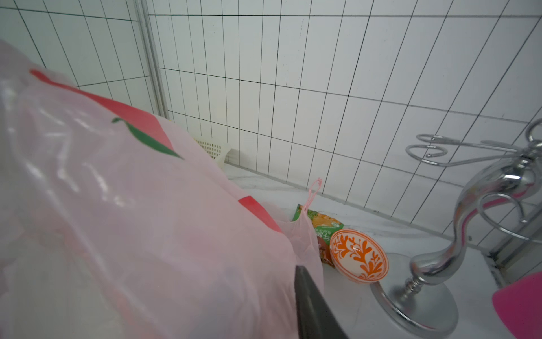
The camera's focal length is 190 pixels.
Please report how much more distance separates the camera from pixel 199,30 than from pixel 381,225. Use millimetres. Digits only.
88
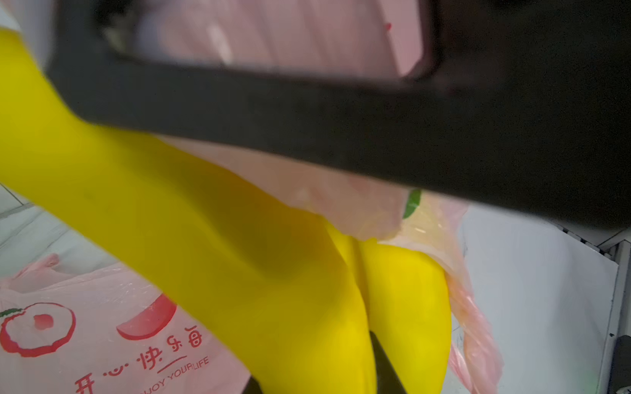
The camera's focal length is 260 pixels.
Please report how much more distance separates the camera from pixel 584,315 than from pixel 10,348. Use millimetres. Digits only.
133
